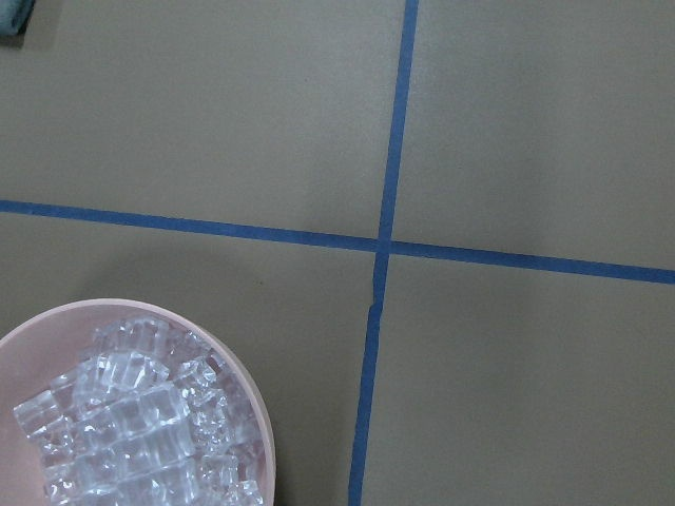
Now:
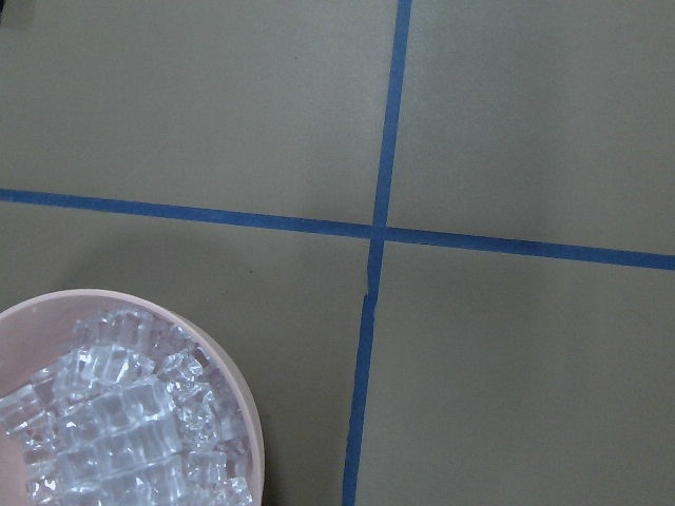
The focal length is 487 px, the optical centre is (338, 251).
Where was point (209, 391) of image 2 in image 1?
[222, 397]
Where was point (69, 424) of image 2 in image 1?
[87, 428]
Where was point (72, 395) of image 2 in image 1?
[90, 401]
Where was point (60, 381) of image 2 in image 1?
[80, 386]
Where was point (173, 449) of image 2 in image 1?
[187, 453]
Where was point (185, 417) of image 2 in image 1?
[199, 422]
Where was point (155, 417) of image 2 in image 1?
[170, 422]
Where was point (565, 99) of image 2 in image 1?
[561, 121]
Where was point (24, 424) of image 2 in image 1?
[43, 428]
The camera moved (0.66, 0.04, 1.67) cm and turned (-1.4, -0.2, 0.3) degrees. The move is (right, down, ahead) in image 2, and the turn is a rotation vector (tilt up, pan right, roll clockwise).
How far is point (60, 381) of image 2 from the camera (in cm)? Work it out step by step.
In image 1: (80, 386)
Lens distortion: small
With the camera's turn undone = (80, 386) rotated by (1.4, 0.2, -0.3) degrees = (85, 374)
Disparity in x = 85 − 60 = 25 px
Pixels from centre = 85 − 338 = -253 px
Depth = (focal length × move right − pixels from centre × move ahead) / disparity = (487 × 0.66 − (-253) × 1.67) / 25 = (321.42 − (-422.51)) / 25 = 743.93 / 25 = 29.8 cm
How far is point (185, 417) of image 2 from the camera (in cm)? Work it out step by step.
In image 1: (199, 422)
Lens distortion: small
With the camera's turn undone = (199, 422) rotated by (1.4, 0.2, -0.3) degrees = (203, 409)
Disparity in x = 203 − 185 = 18 px
Pixels from centre = 203 − 338 = -135 px
Depth = (focal length × move right − pixels from centre × move ahead) / disparity = (487 × 0.66 − (-135) × 1.67) / 18 = (321.42 − (-225.45)) / 18 = 546.87 / 18 = 30.4 cm
